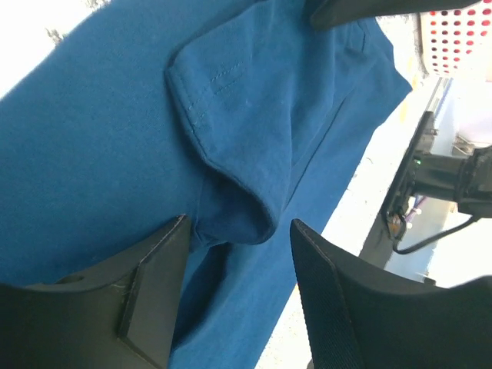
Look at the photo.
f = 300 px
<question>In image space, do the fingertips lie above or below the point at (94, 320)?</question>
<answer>Above</answer>
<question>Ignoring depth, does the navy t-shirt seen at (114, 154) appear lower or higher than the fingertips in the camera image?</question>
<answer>Higher</answer>
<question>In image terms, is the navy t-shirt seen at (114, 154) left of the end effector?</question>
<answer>Yes</answer>
